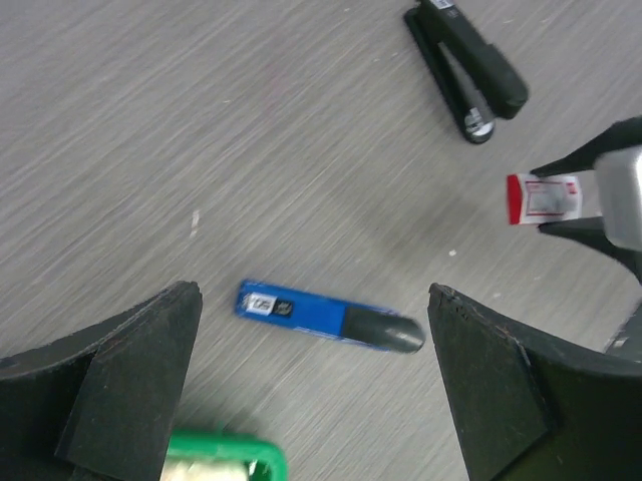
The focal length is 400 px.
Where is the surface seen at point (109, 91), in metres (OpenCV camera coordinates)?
(-0.180, -0.128, 0.331)

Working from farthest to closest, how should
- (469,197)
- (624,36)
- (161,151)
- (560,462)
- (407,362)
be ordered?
(624,36), (469,197), (407,362), (161,151), (560,462)

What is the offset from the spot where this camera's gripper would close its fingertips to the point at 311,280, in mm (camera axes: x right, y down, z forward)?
(-6, 15, 199)

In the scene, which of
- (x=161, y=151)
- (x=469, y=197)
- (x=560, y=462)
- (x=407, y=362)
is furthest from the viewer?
(x=469, y=197)

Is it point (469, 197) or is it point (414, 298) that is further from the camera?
point (469, 197)

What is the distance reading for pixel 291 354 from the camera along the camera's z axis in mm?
338

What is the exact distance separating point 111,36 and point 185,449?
0.337 m

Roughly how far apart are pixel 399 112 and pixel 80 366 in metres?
0.367

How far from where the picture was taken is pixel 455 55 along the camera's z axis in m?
0.362

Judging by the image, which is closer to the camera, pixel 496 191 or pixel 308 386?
pixel 308 386

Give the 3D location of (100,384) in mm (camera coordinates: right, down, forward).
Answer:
(-46, 30, 81)

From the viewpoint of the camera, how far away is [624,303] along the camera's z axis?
41.6 centimetres

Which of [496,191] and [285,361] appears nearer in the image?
[285,361]

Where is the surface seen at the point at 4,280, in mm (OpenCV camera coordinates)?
(-244, 29, 299)

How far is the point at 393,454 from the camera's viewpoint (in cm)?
34.7

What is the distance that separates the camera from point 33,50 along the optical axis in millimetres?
322

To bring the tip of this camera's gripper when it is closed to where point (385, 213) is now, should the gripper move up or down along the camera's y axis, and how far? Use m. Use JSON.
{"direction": "up", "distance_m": 0.045}

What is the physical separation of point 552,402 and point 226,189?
307 mm

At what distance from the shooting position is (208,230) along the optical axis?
33.5 centimetres

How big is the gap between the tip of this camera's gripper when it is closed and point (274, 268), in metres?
0.198

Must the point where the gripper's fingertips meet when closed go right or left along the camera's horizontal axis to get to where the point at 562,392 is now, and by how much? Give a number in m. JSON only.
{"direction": "right", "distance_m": 0.046}

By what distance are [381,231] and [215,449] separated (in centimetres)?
22.2

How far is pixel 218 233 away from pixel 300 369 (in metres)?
0.136

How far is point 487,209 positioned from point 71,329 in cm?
38.5

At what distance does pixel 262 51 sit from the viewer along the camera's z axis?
1.191ft

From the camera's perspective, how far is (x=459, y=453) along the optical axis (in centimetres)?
35.9

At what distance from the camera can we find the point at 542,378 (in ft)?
0.245
